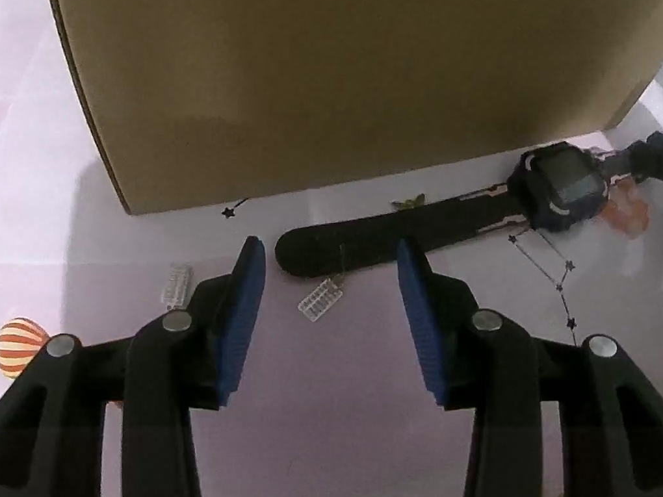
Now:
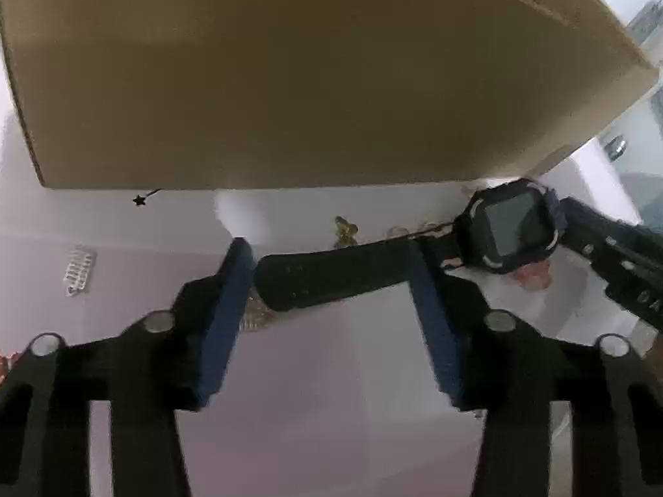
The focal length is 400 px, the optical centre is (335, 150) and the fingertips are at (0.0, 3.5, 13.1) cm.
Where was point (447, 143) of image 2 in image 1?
[509, 103]
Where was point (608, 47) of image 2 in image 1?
out of view
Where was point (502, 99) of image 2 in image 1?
[553, 48]
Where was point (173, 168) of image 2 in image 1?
[253, 176]
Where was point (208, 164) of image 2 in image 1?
[285, 167]
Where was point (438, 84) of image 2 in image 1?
[489, 43]
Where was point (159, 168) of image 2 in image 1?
[239, 178]
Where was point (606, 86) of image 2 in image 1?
[651, 9]
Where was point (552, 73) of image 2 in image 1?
[593, 14]
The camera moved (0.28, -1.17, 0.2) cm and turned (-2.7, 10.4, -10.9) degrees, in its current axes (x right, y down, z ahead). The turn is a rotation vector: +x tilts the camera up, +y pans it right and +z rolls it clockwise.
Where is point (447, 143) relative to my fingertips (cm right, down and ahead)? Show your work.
In image 1: (509, 103)
Lens distortion: large, but it mostly cancels out here
Corrected for the turn = (509, 103) rotated by (2.7, -10.4, 10.9) degrees = (436, 113)
Shift in y = 113 − 143 = -30 px
Pixels from centre = 113 − 150 = -37 px
Depth = (focal length × move down − pixels from centre × move ahead) / shift = (400 × (-1.17) − (-37) × 0.2) / (-30) = (-468 − (-7.4)) / (-30) = -460.6 / (-30) = 15.4 cm
Right of the camera = (x − centre x) × depth / focal length = (447 − 335) × 15.4 / 400 = 4.3 cm
Down from the camera = (y − centre y) × depth / focal length = (143 − 150) × 15.4 / 400 = -0.3 cm
From the fingertips = (right, down, depth) − fingertips = (4.3, -0.3, 15.4) − (0.0, 3.5, 13.1) = (4.3, -3.8, 2.3) cm
Between the fingers? no
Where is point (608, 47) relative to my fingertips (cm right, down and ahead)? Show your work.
In image 1: out of view, so can't triangulate
Depth by eye ≈ 12.7 cm
Right of the camera ≈ 10.8 cm
Down from the camera ≈ -4.1 cm
From the fingertips = (right, down, depth) − fingertips = (10.8, -4.1, 12.7) − (0.0, 3.5, 13.1) = (10.8, -7.6, -0.4) cm
Between the fingers? no
